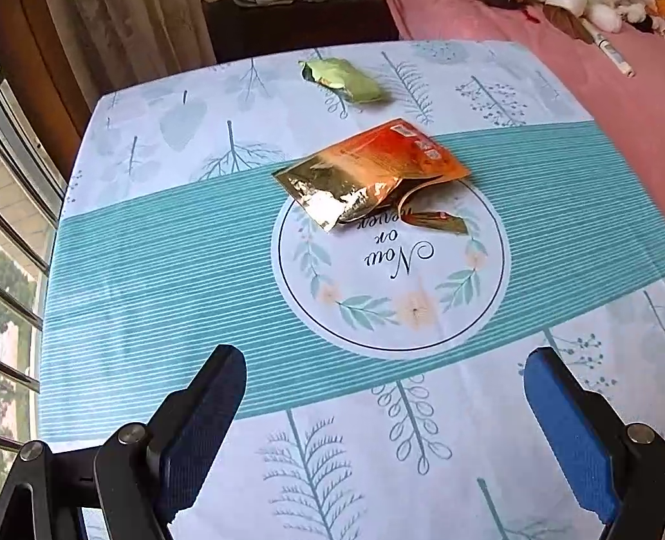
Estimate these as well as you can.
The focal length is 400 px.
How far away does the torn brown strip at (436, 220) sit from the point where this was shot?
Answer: around 34.2 centimeters
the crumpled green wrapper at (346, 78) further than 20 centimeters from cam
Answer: yes
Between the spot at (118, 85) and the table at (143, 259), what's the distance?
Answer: around 68.9 centimeters
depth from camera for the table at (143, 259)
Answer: around 33.5 centimeters
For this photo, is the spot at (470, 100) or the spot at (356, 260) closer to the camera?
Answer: the spot at (356, 260)
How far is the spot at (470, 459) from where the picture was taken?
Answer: around 24.4 centimeters
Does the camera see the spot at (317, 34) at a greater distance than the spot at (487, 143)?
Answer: yes
